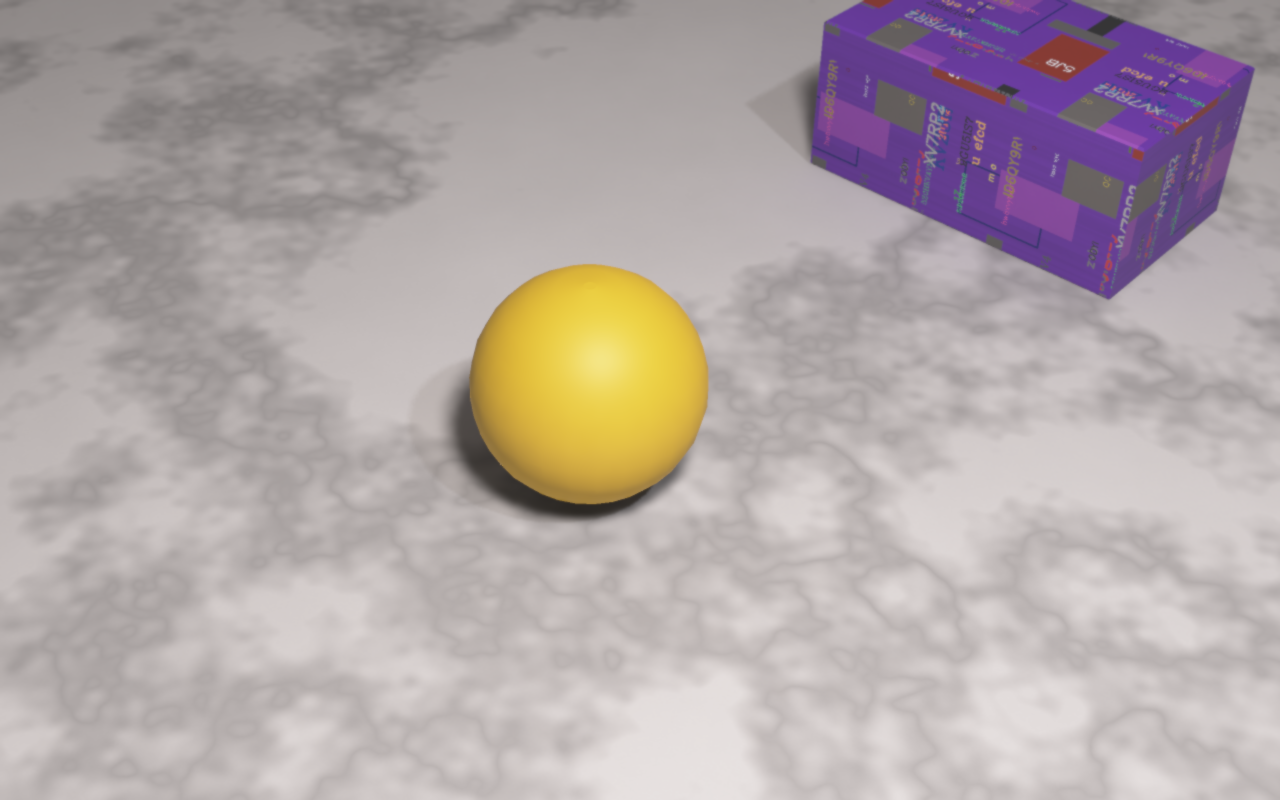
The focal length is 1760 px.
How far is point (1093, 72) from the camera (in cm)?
58.7
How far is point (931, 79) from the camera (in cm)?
59.2
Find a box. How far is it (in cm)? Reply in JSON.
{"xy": [1031, 127], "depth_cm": 57.4}
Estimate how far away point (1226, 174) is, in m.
0.65
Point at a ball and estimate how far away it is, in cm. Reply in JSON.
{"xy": [589, 383], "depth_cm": 45.8}
